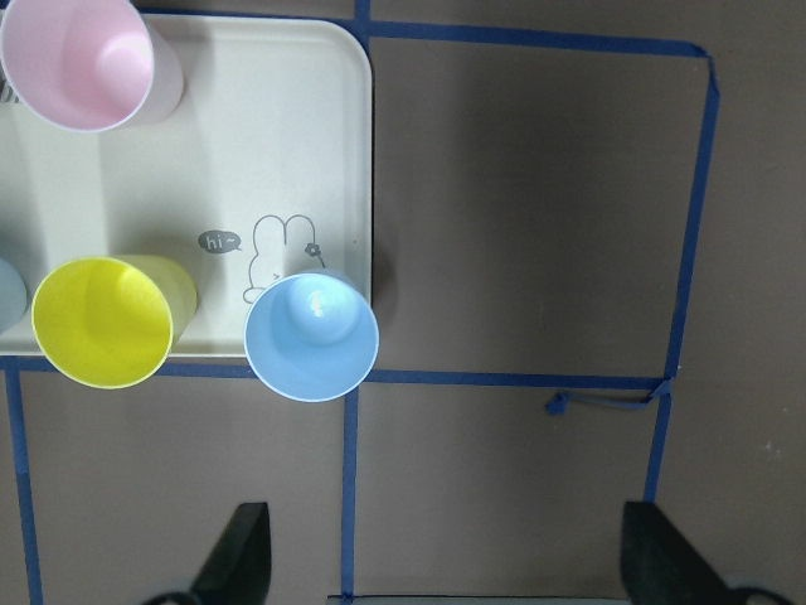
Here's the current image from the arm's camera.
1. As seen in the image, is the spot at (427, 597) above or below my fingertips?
below
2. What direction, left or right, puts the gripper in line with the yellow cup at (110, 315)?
left
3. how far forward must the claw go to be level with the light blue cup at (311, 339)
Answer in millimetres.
253 mm
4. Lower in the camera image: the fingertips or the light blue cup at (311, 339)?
the fingertips
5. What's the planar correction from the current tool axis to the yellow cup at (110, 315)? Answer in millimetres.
left: 206 mm; up: 26 mm
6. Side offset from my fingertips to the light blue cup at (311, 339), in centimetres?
left: 8.1 cm
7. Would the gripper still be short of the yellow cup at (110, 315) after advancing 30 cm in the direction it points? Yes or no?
no
